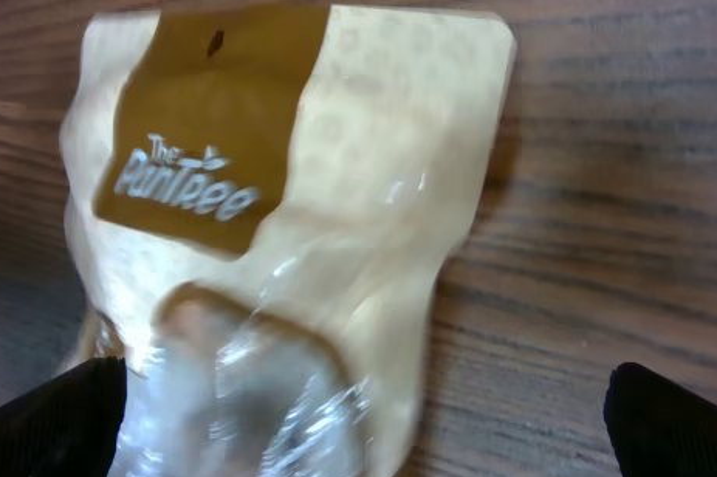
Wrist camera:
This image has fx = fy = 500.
* **the packet located at [277, 129] relative offset (hand frame) (mm):** left: 23, up: 36, forward: 49
